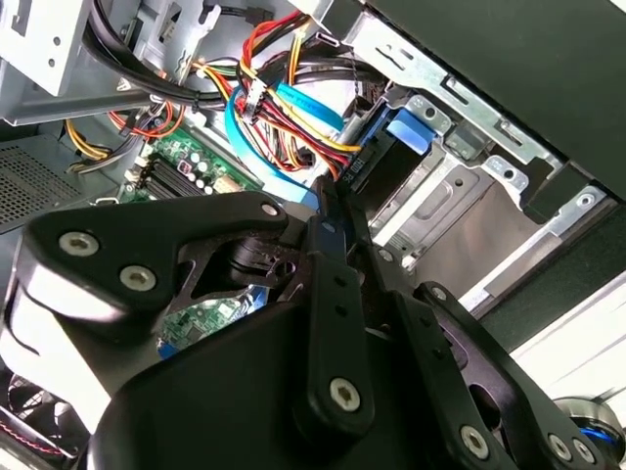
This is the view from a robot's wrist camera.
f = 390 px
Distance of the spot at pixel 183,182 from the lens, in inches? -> 13.3in.
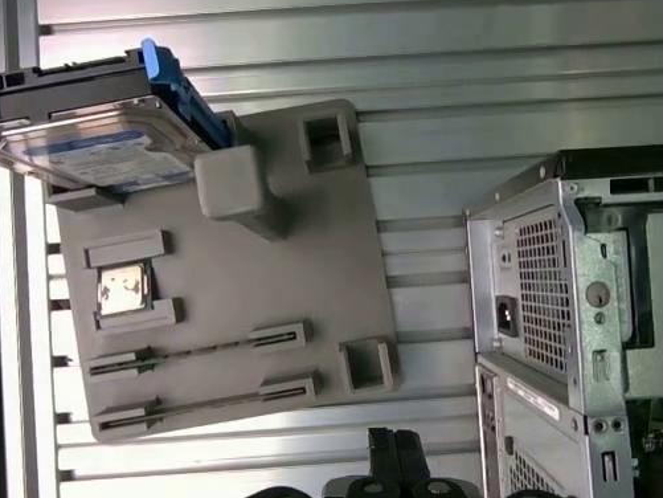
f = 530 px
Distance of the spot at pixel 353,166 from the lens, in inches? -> 14.5in.
